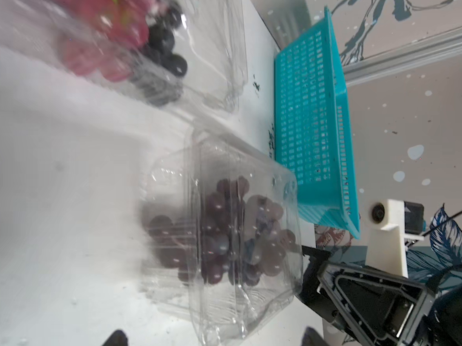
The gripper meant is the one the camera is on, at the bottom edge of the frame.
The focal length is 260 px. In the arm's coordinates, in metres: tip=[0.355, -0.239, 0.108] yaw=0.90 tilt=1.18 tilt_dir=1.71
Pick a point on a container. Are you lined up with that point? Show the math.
Container: pixel (139, 24)
Where the gripper would land if it went straight down: (66, 316)
Gap right in the picture ≈ -0.014 m (as if seen from straight overhead; perspective puts the point's pixel right of the landing spot)
Gap up in the picture ≈ 0.137 m
Picture right, in the arm's axes = (cos(yaw), sin(yaw)) = (cos(0.90), sin(0.90)) = (0.622, 0.783)
Picture up, in the arm's axes = (-sin(yaw), cos(yaw)) = (-0.783, 0.622)
Move = gap right · picture right + gap up · picture up = -0.014 · (0.622, 0.783) + 0.137 · (-0.783, 0.622) = (-0.116, 0.074) m
Target = tip + move = (0.355, -0.239) + (-0.116, 0.074) = (0.239, -0.165) m
Distance to move = √((-0.116)² + 0.074²) = 0.138 m
Lined up (within 0.02 m)? 0.138 ≥ 0.02, so no
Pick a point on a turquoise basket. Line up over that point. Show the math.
Turquoise basket: pixel (312, 111)
Where the gripper would land if it went straight down: (66, 316)
Gap right in the picture ≈ 0.317 m
Gap up in the picture ≈ 0.248 m
Picture right, in the arm's axes = (cos(yaw), sin(yaw)) = (cos(0.90), sin(0.90)) = (0.622, 0.783)
Picture up, in the arm's axes = (-sin(yaw), cos(yaw)) = (-0.783, 0.622)
Move = gap right · picture right + gap up · picture up = 0.317 · (0.622, 0.783) + 0.248 · (-0.783, 0.622) = (0.003, 0.402) m
Target = tip + move = (0.355, -0.239) + (0.003, 0.402) = (0.358, 0.163) m
Distance to move = √(0.003² + 0.402²) = 0.402 m
Lined up before the move (within 0.02 m)? 0.402 ≥ 0.02, so no
